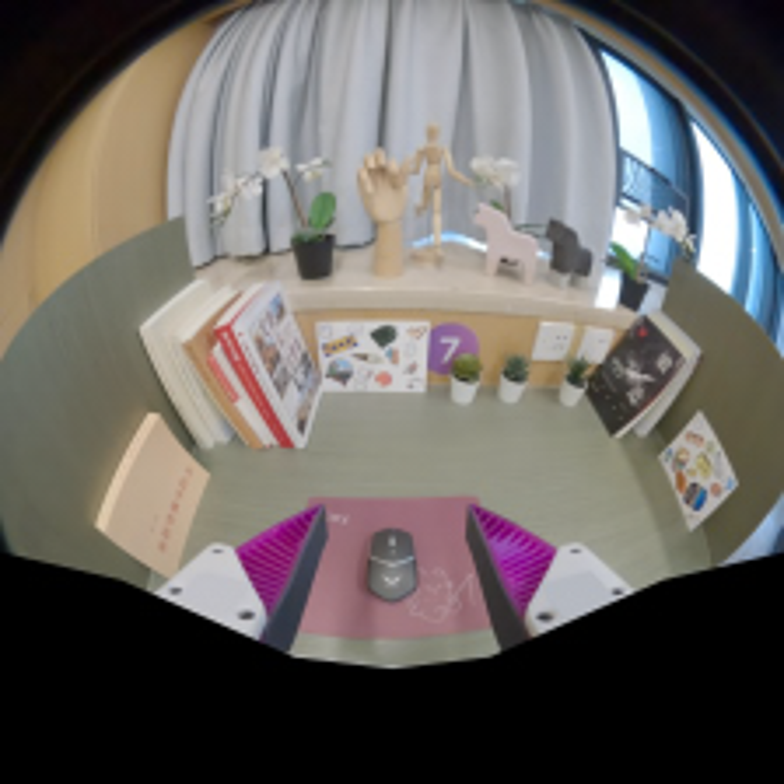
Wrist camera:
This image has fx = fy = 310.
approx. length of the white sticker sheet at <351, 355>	0.207 m
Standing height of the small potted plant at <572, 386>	0.095 m
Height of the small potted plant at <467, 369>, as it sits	0.094 m
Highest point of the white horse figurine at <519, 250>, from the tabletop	0.354 m
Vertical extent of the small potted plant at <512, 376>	0.096 m
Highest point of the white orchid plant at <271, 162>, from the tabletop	0.470 m
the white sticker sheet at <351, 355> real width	0.137 m
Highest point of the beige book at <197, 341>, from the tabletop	0.235 m
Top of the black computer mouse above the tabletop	0.041 m
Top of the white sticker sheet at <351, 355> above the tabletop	0.135 m
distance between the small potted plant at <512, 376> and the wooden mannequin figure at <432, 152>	0.499 m
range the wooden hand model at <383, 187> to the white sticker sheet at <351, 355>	0.327 m
